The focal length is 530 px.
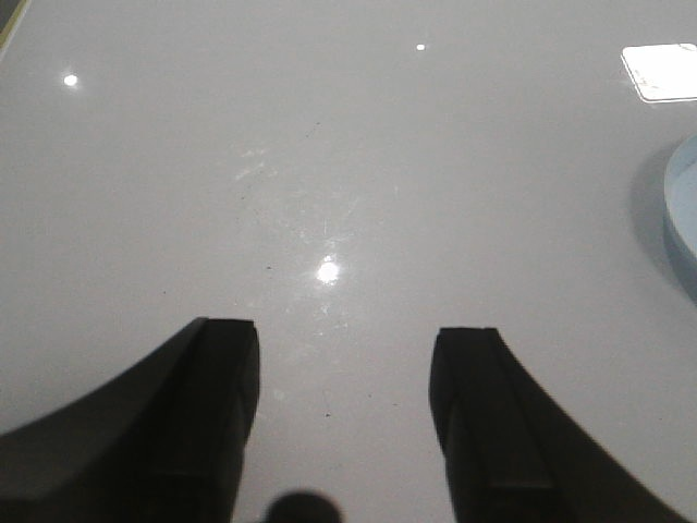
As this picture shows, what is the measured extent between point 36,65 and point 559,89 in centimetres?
49.8

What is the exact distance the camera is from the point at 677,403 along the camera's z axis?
12.30 inches

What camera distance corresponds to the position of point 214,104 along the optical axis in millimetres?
486

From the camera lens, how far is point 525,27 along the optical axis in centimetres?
52.2

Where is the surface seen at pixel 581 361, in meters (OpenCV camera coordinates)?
(0.142, 0.076, 0.330)

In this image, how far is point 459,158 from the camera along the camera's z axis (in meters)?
0.431

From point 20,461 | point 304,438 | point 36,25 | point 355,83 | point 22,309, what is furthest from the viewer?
point 36,25

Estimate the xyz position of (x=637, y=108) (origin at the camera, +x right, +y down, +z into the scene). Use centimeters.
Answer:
(24.1, -10.8, 45.1)

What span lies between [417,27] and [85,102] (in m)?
0.324

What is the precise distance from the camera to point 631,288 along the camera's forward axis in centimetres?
35.7

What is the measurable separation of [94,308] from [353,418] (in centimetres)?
19.5

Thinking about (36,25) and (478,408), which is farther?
(36,25)

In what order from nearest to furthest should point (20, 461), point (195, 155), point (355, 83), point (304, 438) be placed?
point (20, 461)
point (304, 438)
point (195, 155)
point (355, 83)

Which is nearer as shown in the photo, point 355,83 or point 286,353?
point 286,353

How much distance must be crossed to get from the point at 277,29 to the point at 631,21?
0.345 m

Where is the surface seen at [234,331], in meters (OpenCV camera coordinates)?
(-0.024, 0.019, 0.110)

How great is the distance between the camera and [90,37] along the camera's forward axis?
0.555 meters

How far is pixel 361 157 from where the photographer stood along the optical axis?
438mm

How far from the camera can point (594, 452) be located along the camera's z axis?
7.8 centimetres

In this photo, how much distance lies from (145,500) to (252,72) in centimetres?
47.6

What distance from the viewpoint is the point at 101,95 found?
1.643 feet

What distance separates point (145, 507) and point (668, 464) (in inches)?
12.16
